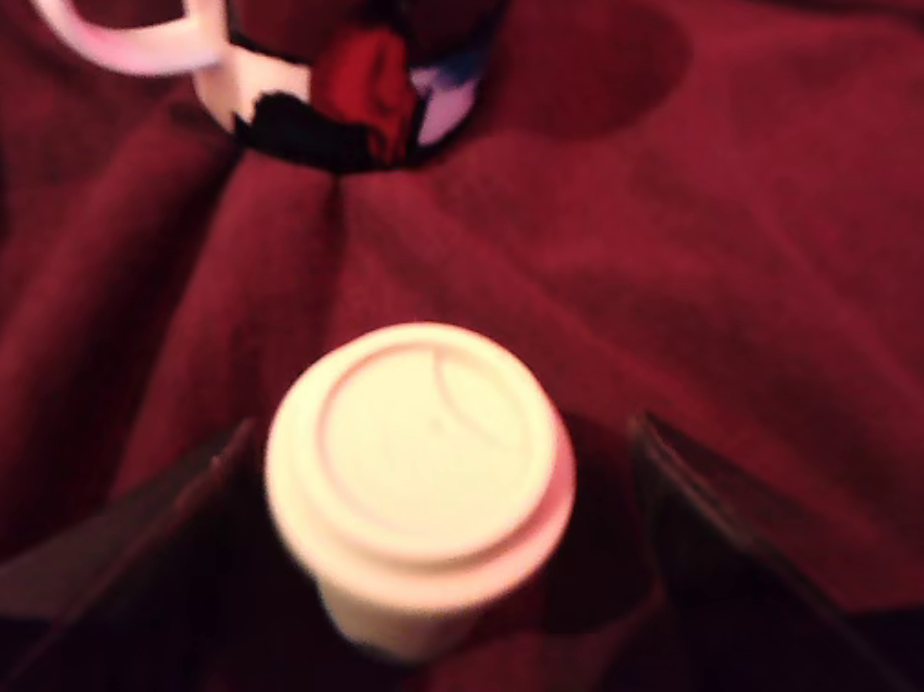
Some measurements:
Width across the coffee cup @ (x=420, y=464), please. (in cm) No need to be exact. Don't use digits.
three centimetres
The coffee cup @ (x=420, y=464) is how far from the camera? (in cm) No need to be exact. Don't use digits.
nine centimetres
